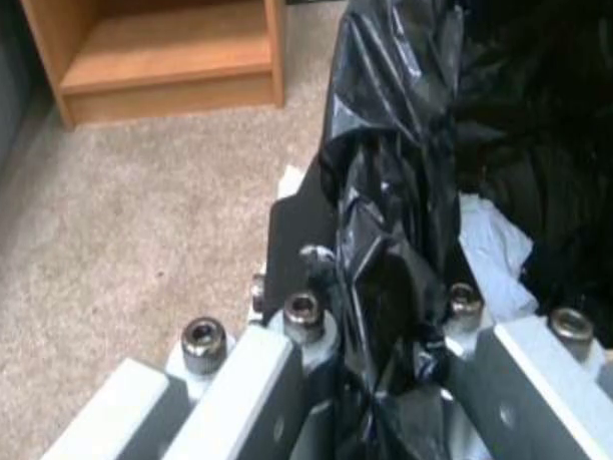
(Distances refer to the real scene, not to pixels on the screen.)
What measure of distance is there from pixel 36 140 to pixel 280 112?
0.421 metres

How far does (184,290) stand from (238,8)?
48.0 centimetres

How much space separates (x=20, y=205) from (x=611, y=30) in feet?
2.522

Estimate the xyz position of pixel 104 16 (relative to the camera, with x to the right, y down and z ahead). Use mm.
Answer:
(-395, -313, 938)

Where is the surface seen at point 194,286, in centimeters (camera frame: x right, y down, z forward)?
(-13.8, 5.2, 61.1)

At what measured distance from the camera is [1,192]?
0.746 meters

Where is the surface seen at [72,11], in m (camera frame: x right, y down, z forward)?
(-0.412, -0.288, 0.839)

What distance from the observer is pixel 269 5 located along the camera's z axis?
2.459 feet

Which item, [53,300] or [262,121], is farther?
[262,121]

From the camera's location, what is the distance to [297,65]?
910 mm

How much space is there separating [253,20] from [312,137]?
0.232 metres

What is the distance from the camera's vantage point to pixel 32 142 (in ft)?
2.697

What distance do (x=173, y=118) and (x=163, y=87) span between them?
43 mm

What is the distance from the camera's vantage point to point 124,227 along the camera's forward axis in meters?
0.682

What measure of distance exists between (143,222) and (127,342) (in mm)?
158

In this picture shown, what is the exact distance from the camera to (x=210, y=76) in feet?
2.641

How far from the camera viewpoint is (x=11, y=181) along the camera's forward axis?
0.763 m

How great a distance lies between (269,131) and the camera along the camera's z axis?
793mm

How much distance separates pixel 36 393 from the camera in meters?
0.535

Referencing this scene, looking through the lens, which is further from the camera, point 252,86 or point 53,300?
point 252,86

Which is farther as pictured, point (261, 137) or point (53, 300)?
point (261, 137)
